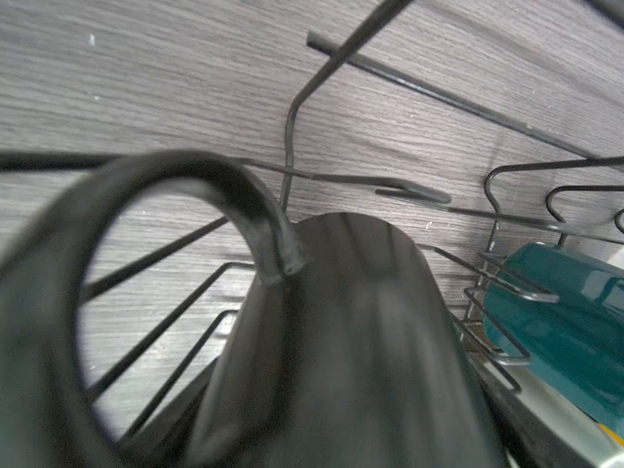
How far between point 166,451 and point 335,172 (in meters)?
0.130

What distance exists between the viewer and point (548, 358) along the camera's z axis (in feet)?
0.472

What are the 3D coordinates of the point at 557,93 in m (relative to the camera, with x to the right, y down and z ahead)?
(0.188, -0.101, 0.175)

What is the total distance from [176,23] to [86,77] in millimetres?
44

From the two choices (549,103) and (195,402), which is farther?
(549,103)

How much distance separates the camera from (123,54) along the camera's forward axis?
0.121 meters

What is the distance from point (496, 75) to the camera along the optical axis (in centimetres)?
16.0

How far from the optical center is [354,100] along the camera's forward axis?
0.145 meters

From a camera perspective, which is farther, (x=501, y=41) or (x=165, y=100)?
(x=501, y=41)

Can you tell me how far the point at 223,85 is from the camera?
131mm

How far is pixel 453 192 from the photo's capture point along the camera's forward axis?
17.7cm

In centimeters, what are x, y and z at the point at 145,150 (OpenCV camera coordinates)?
(-7.8, -3.8, 13.4)

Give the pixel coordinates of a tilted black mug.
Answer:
[343,324]

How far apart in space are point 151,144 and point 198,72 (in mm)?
39

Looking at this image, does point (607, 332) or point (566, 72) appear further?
point (566, 72)

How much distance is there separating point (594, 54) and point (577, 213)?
124 millimetres

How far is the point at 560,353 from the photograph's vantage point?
0.137 m

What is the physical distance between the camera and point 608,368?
0.384 ft
